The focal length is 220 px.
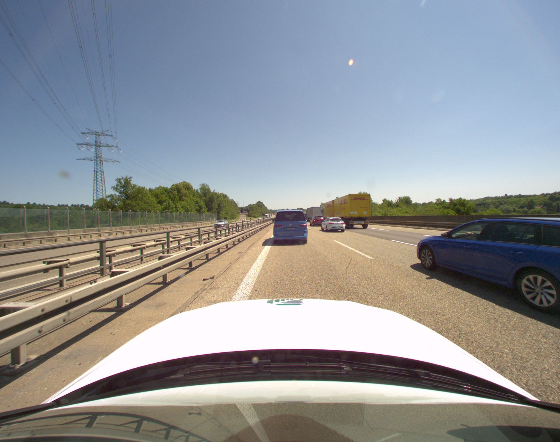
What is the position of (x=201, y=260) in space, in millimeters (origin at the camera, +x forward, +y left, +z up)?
(7232, 2530, -1249)

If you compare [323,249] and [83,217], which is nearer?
[323,249]

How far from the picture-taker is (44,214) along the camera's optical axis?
22.8 meters

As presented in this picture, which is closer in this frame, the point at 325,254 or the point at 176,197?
the point at 325,254

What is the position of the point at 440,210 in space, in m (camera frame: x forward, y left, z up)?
(79.07, -58.10, 3.69)

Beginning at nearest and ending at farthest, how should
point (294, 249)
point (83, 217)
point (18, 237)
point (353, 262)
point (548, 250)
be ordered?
1. point (548, 250)
2. point (353, 262)
3. point (294, 249)
4. point (18, 237)
5. point (83, 217)

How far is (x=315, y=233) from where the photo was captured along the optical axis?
60.2 ft

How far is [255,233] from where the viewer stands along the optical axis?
60.6ft

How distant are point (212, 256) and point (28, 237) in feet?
81.6

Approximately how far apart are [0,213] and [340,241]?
28.1m

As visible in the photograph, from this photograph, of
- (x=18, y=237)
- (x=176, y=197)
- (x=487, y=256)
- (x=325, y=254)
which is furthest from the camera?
(x=176, y=197)

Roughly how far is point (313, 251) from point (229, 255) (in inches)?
138

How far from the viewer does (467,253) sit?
188 inches

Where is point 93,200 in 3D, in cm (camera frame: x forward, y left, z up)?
(6501, 5450, 596)

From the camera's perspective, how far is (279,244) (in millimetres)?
11880

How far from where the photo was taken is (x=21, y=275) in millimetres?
4439

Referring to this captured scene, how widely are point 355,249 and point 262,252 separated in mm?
4171

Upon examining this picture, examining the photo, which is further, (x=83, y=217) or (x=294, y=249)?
(x=83, y=217)

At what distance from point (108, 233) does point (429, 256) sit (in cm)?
3483

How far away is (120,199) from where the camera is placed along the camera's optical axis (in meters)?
64.8

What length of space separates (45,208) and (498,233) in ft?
111

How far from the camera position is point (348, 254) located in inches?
337

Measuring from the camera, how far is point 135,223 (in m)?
36.4
